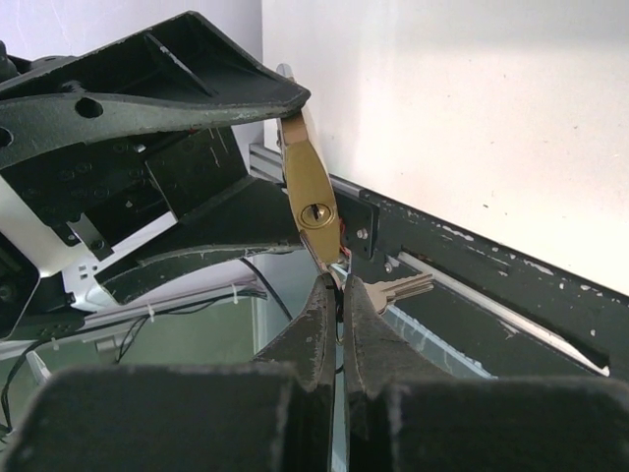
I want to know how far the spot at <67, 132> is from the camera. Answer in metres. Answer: 0.166 m
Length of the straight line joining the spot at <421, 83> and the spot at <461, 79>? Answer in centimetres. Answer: 5.2 cm
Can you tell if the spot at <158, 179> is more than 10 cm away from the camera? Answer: yes
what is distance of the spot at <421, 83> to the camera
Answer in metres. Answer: 0.408 m
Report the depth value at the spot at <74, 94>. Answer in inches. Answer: 6.3 in
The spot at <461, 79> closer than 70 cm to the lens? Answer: yes
